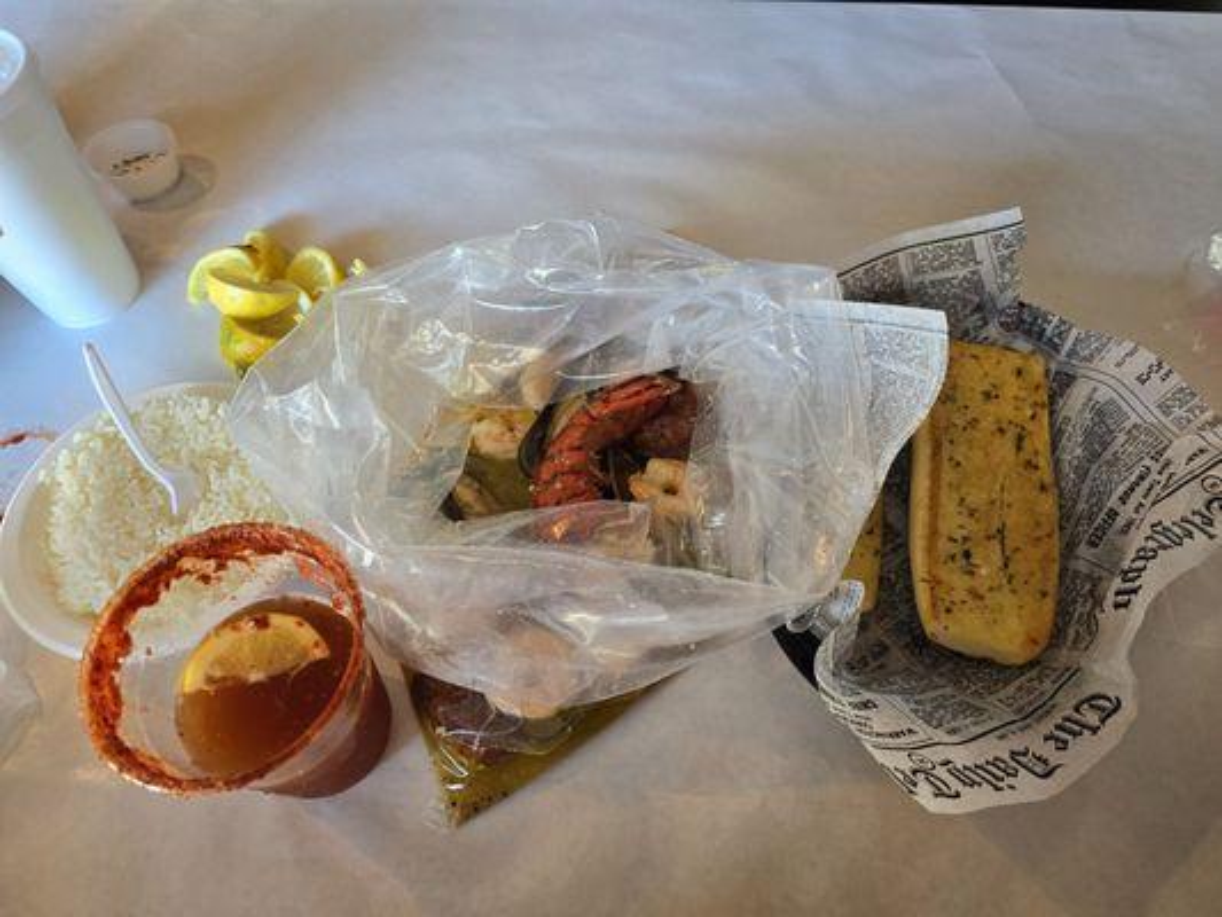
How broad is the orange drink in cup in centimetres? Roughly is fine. 10
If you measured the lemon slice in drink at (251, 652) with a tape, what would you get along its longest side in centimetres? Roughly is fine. 6
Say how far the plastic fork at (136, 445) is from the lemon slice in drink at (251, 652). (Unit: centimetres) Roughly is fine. 12
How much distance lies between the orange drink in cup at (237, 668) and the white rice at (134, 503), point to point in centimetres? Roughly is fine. 12
